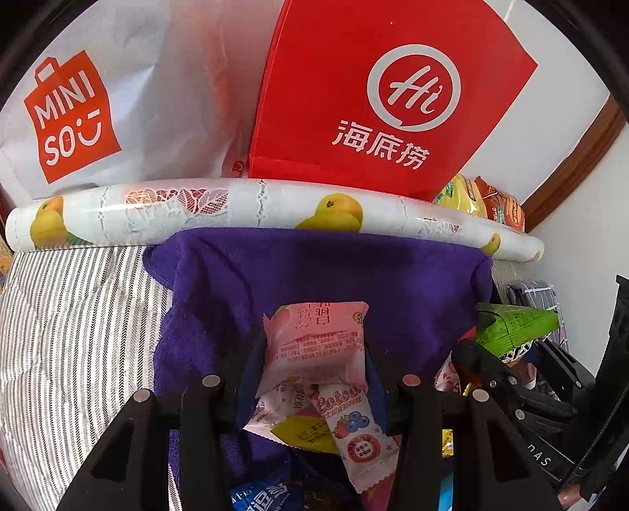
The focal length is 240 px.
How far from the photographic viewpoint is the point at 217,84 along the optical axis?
0.438 ft

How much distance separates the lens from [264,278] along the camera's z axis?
0.179 m

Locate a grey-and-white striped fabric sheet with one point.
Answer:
[70,334]

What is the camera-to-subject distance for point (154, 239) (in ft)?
0.500

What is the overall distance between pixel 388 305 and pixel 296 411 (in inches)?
5.01

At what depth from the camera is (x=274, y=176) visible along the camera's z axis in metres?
0.209

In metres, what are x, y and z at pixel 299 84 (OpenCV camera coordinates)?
(-0.008, -0.134, 0.134)

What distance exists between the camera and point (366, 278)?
8.41 inches

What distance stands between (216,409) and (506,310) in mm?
182

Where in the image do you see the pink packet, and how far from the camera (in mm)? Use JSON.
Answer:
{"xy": [316, 342], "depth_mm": 103}

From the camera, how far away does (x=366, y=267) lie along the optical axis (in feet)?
0.698

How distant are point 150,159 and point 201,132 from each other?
45mm

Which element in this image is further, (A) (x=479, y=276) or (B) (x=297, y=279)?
(A) (x=479, y=276)

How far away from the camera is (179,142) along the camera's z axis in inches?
5.60

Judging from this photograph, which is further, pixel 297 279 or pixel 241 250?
pixel 297 279

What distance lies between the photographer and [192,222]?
14.9cm

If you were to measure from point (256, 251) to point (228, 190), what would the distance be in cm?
4.9

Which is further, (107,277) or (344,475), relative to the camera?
(107,277)

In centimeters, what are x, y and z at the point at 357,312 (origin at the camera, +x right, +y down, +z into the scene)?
(2.3, 1.9, 11.6)
